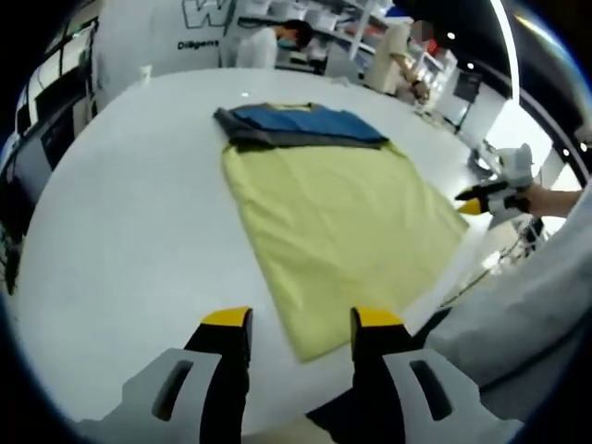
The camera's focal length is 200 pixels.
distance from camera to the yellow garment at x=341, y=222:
21.2 cm
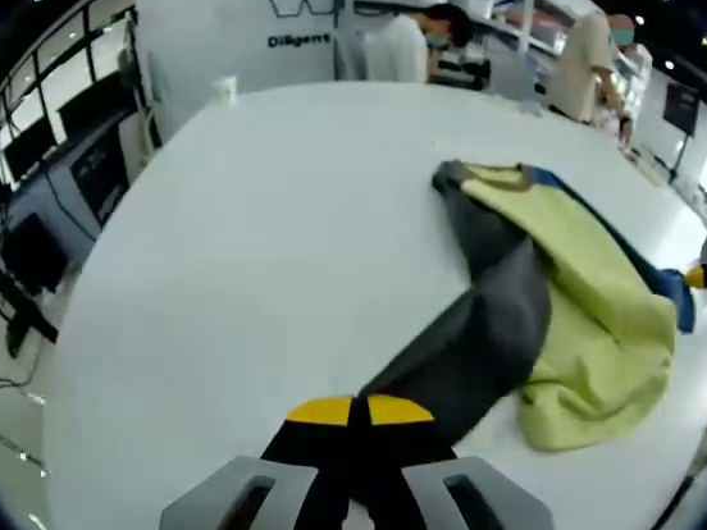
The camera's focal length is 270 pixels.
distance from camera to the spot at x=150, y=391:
13.5 cm
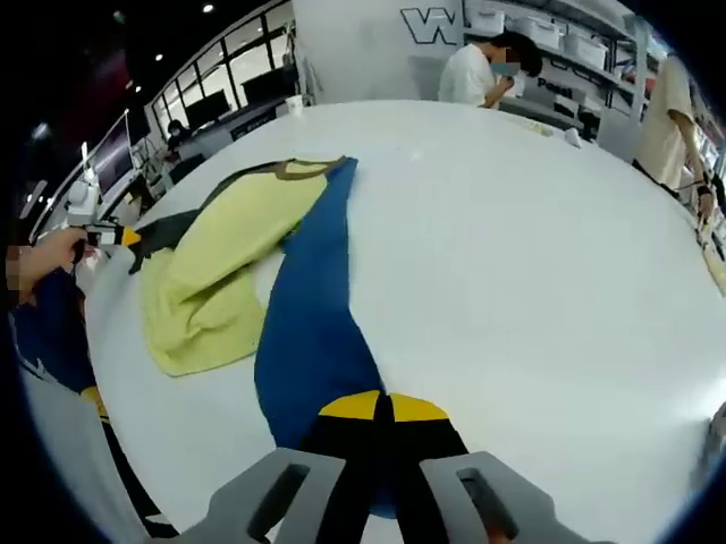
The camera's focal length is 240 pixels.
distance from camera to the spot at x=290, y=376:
13.8 cm
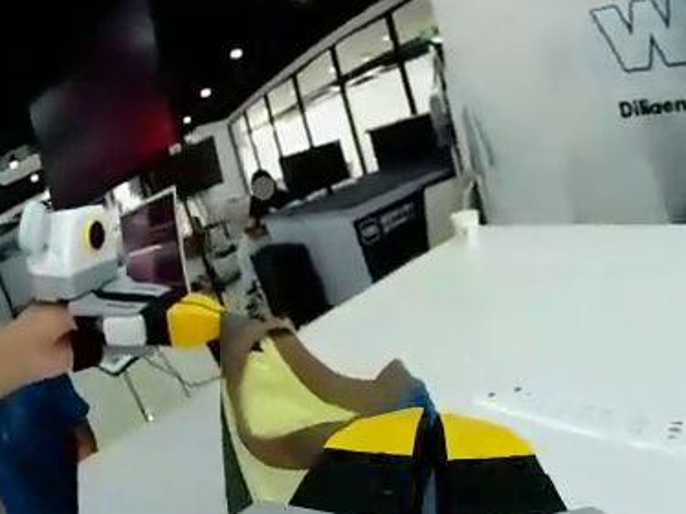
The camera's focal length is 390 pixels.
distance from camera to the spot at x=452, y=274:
87.0 cm
